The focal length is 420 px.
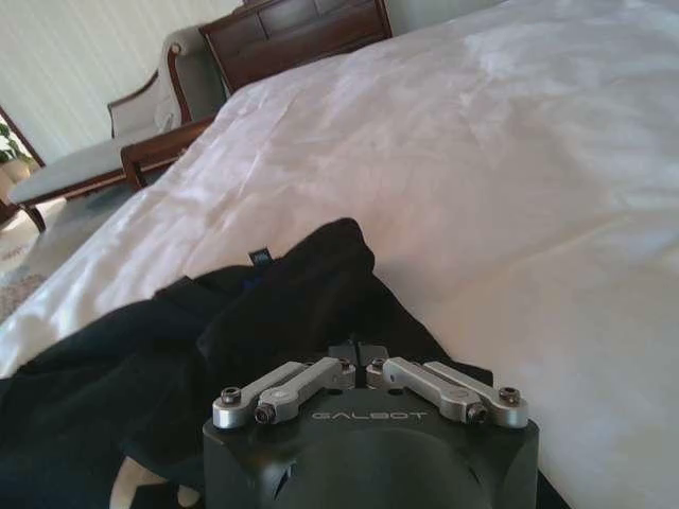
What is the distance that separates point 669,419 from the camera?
18.9cm

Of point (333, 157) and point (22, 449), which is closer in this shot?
point (22, 449)

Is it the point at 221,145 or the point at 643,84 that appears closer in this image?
the point at 643,84

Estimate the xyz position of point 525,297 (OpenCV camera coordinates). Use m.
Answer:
(0.126, 0.027, 0.272)

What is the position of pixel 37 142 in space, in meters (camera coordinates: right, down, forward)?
(-2.575, -0.992, 3.574)

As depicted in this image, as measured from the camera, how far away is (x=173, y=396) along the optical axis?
259 millimetres

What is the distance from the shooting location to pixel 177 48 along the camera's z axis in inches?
96.78

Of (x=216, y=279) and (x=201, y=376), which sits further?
(x=216, y=279)

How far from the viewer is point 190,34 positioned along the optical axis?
2.56m

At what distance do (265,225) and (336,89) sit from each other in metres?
0.56

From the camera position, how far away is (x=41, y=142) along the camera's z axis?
3.57m

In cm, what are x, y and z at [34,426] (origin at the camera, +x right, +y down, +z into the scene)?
(-21.2, 12.0, 29.1)

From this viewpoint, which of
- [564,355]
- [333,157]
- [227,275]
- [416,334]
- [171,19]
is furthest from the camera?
[171,19]

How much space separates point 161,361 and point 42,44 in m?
3.89

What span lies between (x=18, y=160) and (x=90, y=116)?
1.92 metres

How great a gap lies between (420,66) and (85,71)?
3.39 m

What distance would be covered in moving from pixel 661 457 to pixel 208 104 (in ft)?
10.39

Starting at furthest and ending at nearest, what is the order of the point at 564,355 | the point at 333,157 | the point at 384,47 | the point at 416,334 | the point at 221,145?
the point at 384,47 → the point at 221,145 → the point at 333,157 → the point at 416,334 → the point at 564,355

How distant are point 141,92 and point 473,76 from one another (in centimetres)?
325.8

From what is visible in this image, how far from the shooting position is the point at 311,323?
0.939 ft

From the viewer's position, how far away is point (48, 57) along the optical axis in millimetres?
3187

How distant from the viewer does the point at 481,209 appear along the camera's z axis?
1.201 ft

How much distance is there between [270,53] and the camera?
266.9cm
